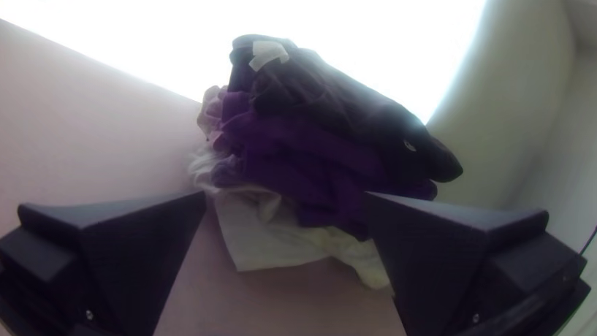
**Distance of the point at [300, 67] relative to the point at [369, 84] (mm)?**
485 millimeters

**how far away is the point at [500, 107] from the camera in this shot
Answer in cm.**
75.8 centimeters

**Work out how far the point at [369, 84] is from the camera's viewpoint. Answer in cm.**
66.5 centimeters

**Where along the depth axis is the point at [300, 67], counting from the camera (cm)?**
24.3 centimeters

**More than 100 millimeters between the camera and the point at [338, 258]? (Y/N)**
Y

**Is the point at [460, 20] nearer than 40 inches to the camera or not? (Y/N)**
Y

